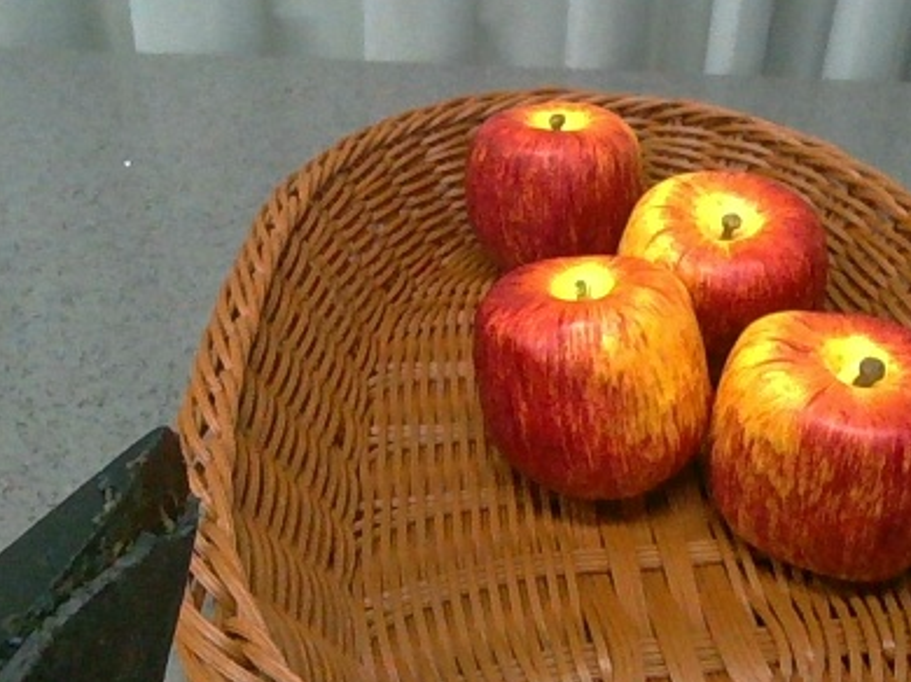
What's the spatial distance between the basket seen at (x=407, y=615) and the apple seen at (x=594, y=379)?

7.9cm.

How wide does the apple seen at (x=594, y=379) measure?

6.5cm.

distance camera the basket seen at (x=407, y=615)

24.3cm.

